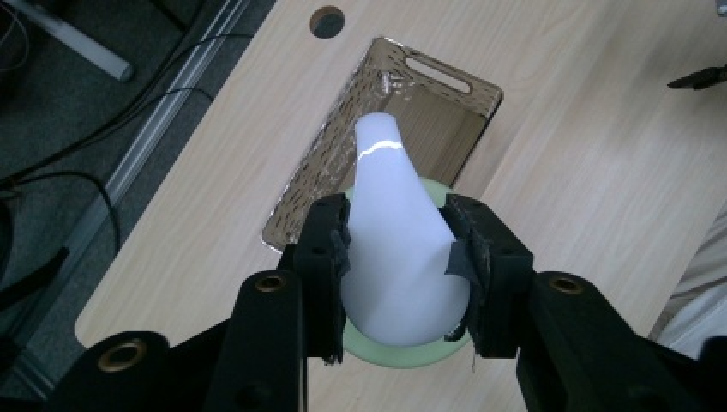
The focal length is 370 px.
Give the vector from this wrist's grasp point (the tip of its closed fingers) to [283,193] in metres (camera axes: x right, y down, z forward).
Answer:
(-0.095, -0.021, 0.287)

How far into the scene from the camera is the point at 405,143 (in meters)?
0.463

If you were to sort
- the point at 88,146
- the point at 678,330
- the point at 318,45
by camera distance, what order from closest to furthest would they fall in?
the point at 678,330, the point at 318,45, the point at 88,146

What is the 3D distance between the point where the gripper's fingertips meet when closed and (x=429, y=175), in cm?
35.1

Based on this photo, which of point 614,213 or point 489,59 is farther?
point 489,59

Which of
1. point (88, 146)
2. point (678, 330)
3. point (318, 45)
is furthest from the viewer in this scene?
point (88, 146)

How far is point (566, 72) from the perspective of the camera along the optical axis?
445 millimetres

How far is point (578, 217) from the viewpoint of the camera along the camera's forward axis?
0.421 m

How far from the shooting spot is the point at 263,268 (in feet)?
1.558

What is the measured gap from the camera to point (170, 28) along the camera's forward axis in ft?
4.204

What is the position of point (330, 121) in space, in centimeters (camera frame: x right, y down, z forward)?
(-3.7, -9.4, 41.0)

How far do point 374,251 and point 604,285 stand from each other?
16.34 inches

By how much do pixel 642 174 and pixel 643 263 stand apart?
3.92 inches

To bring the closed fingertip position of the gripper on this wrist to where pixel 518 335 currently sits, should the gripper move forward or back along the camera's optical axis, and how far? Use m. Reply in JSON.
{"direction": "back", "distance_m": 0.034}

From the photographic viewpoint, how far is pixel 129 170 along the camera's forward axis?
123.5 cm

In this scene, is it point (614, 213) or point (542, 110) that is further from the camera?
point (542, 110)

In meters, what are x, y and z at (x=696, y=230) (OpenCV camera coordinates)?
(0.361, 0.027, 0.399)

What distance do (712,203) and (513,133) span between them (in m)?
0.220

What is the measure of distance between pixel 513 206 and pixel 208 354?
42.1 cm

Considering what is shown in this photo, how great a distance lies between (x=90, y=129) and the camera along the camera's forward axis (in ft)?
4.201

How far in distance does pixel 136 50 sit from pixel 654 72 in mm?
1477

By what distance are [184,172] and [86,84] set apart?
3.762 ft

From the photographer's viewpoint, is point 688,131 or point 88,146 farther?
point 88,146

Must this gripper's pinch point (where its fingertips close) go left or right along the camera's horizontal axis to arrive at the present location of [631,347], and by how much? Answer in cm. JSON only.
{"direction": "right", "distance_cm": 3.0}

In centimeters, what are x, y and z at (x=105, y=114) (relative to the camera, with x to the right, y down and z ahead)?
(-89.3, -31.8, 127.8)

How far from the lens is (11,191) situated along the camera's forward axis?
1297 millimetres

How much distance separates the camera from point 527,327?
0.076 meters
